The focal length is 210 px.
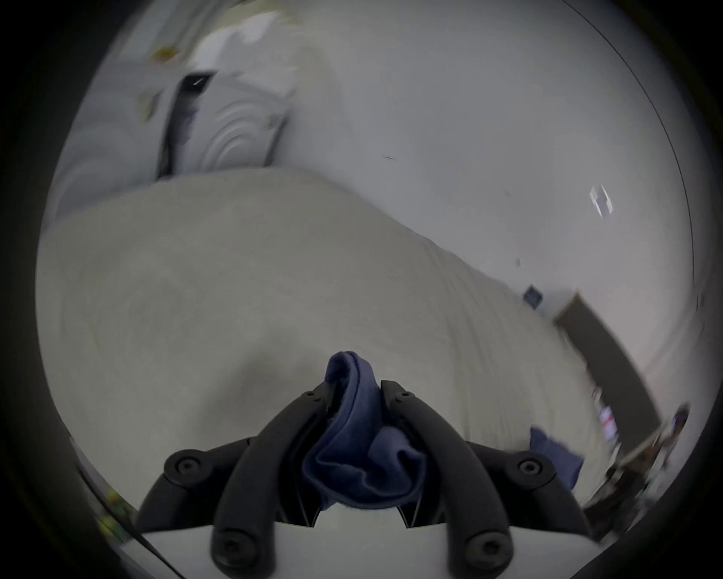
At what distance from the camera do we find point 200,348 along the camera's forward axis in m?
0.187

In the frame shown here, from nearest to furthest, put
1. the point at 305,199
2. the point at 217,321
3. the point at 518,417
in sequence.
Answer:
1. the point at 217,321
2. the point at 518,417
3. the point at 305,199

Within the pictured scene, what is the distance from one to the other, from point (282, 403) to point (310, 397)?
0.137m

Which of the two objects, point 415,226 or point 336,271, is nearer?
point 336,271

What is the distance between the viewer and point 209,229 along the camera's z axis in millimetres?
327

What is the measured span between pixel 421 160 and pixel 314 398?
115.2 cm

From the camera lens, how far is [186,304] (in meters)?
0.213

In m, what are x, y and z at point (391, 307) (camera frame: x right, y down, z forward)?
(0.056, 0.032, 0.398)

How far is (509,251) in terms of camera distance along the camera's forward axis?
1.074 meters

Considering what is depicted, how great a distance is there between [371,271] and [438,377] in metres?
0.260

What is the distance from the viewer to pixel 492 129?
760 millimetres

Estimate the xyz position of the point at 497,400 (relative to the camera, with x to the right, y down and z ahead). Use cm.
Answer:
(25.7, 21.0, 31.9)

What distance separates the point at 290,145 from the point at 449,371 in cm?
128.7

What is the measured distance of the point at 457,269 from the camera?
2.800 feet

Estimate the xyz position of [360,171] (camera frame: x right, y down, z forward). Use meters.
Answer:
(-0.007, -0.625, 1.016)

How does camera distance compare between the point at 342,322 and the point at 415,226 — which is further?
the point at 415,226

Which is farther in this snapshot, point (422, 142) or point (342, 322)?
point (422, 142)

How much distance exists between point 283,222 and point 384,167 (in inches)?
30.43

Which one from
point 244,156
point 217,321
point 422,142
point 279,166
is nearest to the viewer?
point 217,321

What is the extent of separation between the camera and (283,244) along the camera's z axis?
0.394 metres

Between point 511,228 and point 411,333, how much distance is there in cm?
109.8

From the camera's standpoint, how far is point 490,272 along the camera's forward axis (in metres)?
1.163

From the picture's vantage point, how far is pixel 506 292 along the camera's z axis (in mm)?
1027
